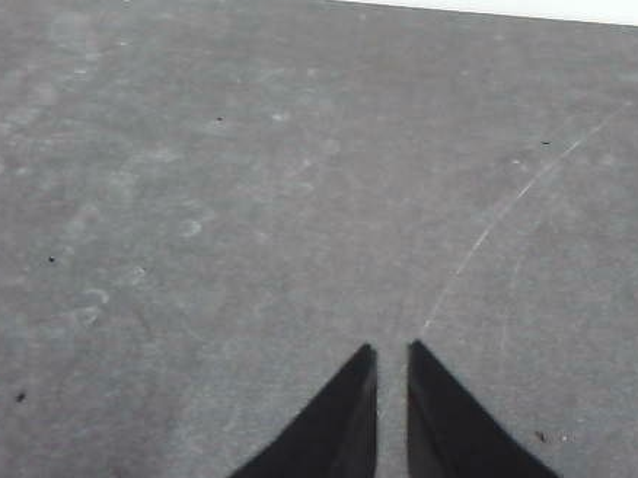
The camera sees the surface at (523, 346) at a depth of 28.8 centimeters.
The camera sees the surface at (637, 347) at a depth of 29.0 centimeters.
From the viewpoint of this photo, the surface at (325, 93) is 49.2 centimeters away.
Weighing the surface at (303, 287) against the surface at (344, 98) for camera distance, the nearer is the surface at (303, 287).
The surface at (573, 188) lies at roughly 39.8 centimeters from the camera.
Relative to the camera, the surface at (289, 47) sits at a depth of 56.3 centimeters.
